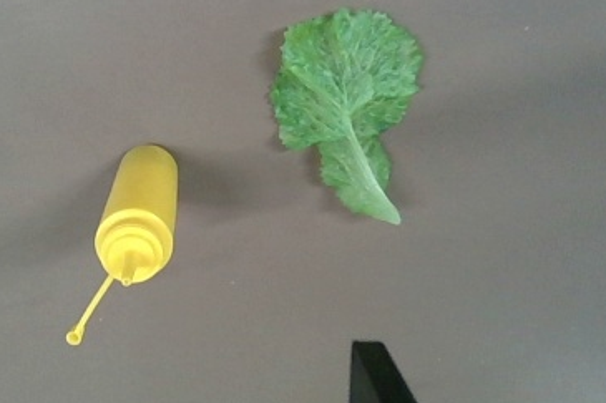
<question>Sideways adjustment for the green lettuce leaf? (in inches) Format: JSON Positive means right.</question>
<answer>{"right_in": 4.5}</answer>
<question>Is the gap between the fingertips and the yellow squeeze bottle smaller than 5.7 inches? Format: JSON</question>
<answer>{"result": false}</answer>
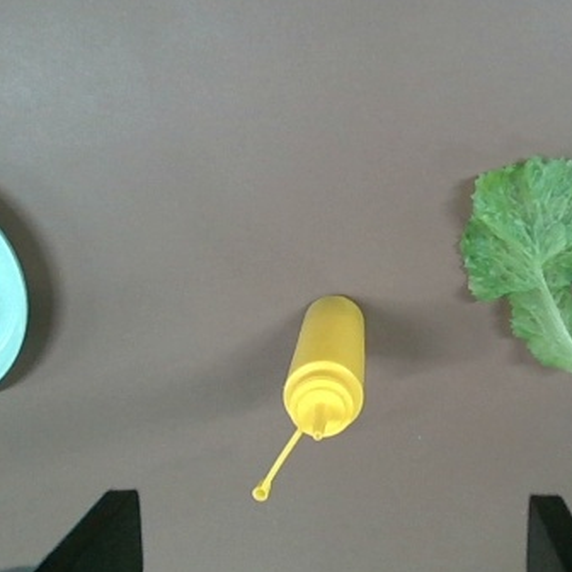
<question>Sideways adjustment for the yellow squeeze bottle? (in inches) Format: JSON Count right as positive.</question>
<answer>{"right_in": -0.8}</answer>
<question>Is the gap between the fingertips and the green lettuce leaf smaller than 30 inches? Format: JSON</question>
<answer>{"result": true}</answer>
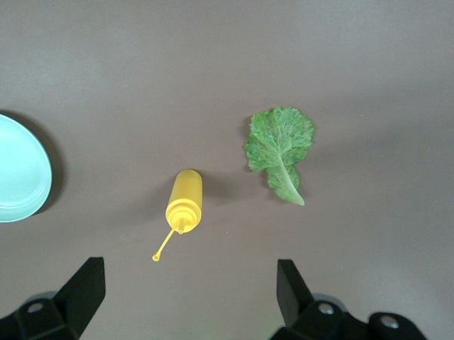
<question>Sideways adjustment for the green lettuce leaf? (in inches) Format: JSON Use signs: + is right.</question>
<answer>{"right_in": 4.9}</answer>
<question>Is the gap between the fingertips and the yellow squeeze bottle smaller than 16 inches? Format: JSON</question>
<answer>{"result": true}</answer>
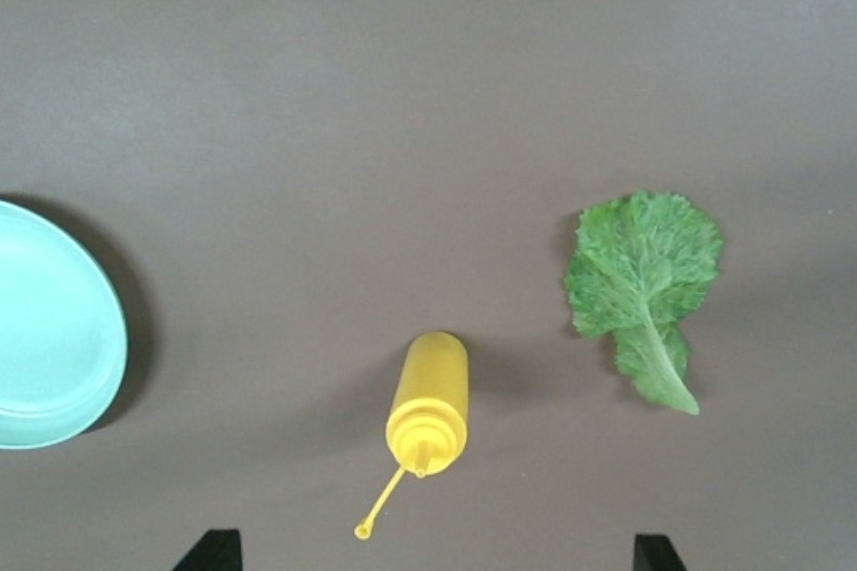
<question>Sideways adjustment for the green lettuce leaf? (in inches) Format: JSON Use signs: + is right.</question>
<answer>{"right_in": 5.0}</answer>
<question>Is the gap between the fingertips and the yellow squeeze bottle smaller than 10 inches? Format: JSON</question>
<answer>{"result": true}</answer>
